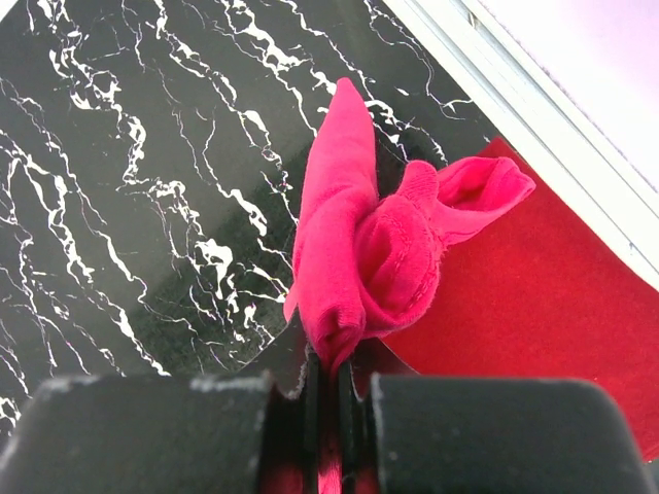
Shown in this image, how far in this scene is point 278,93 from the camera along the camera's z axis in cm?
36.2

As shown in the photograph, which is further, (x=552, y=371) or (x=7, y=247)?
(x=7, y=247)

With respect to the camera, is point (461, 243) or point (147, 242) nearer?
point (461, 243)

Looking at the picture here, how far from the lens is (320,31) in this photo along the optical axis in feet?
1.157

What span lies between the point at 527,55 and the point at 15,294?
0.554 meters

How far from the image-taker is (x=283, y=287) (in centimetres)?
36.6

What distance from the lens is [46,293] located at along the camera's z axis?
0.424 meters

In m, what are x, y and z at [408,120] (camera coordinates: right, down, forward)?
(0.063, -0.110, 0.338)

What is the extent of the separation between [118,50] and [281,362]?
1.426 feet

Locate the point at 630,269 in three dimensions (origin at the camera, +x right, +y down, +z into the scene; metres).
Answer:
(0.215, 0.013, 0.289)

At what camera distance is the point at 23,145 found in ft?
1.400

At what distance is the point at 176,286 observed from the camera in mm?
390

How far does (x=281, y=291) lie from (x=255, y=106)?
171mm

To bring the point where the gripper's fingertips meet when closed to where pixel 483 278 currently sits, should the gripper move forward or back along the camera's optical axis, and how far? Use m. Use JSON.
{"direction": "forward", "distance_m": 0.160}

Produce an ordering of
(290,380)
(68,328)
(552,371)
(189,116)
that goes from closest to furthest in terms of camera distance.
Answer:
(290,380) → (552,371) → (189,116) → (68,328)

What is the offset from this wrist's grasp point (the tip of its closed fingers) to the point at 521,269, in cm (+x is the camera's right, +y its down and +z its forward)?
(14.3, -0.6, 15.3)

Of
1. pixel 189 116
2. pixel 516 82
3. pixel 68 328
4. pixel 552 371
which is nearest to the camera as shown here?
pixel 552 371

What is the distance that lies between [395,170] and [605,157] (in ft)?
0.532

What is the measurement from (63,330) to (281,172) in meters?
0.290

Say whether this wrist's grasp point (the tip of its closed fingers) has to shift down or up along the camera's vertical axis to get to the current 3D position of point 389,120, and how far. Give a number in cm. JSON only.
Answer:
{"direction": "up", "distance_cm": 13.0}

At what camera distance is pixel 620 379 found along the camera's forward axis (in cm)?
29.0

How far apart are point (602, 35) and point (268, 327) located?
0.360 metres

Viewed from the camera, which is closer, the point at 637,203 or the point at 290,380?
the point at 290,380

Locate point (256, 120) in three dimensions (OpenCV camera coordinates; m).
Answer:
(-0.070, -0.119, 0.368)

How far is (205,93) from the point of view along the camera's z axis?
37.9 cm

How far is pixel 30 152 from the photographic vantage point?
16.73 inches

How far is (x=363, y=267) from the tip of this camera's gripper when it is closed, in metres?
0.030
